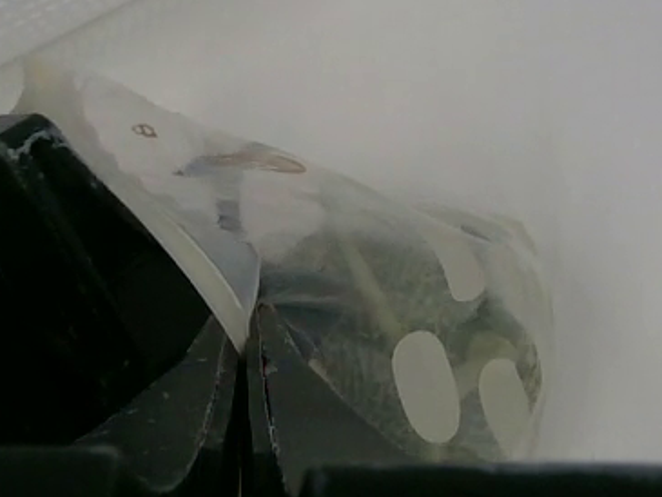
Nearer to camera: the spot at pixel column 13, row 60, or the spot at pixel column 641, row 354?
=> spot at pixel column 641, row 354
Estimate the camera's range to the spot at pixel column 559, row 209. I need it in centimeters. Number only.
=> 38.3
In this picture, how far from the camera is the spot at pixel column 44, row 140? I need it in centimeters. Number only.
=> 12.6
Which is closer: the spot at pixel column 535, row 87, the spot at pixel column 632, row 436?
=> spot at pixel column 632, row 436
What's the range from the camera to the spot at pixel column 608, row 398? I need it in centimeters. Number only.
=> 35.3
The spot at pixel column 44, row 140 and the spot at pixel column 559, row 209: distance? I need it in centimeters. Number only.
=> 30.9
